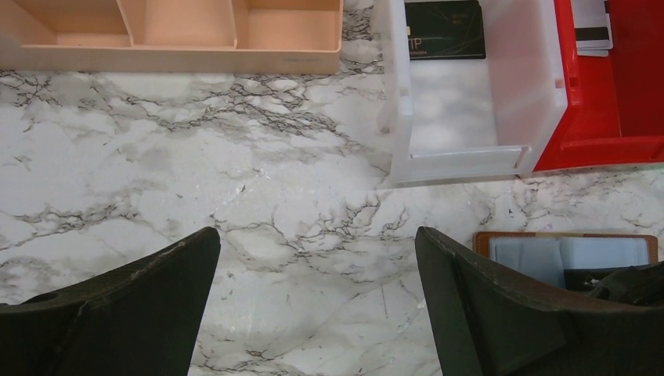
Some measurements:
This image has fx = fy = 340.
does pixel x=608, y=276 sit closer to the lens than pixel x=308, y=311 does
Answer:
Yes
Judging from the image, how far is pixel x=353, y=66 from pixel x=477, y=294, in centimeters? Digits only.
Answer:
26.4
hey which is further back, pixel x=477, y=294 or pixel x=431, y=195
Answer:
pixel x=431, y=195
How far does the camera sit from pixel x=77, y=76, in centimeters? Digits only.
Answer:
29.7
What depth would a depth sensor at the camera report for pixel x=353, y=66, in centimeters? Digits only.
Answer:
31.1
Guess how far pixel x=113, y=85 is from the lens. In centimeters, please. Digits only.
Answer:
29.8
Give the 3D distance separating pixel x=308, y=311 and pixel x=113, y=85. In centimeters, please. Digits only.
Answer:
26.3
